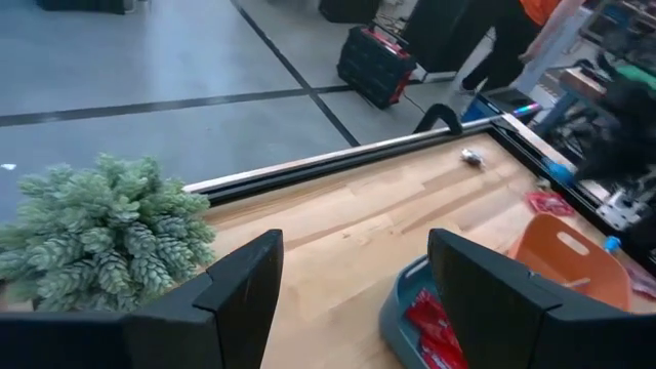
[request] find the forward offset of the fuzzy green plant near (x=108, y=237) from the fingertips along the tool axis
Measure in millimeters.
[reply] In the pointing direction, the distance still to close between the jaws and the fuzzy green plant near (x=108, y=237) is 114mm.
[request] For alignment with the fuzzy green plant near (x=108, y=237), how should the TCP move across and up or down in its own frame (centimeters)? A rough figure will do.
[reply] In the end effector's frame, pointing the fingers straight at the fuzzy green plant near (x=108, y=237) calls for a shift of 17cm to the left and 6cm down.
